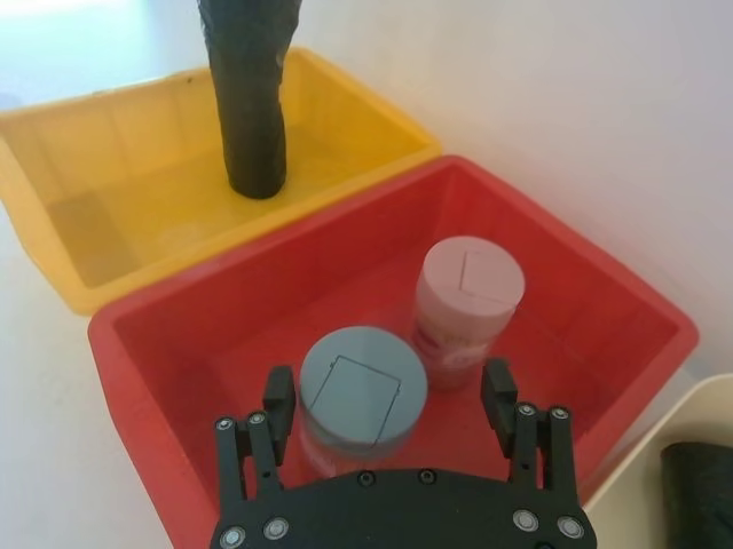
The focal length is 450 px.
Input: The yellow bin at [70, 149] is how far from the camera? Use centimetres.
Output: about 30.4cm
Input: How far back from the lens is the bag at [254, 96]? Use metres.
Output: about 0.278m
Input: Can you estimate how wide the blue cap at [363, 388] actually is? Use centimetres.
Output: about 4.7cm
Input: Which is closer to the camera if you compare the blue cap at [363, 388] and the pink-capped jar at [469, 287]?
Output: the blue cap
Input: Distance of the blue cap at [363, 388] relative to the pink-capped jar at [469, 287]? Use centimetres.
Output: about 7.3cm
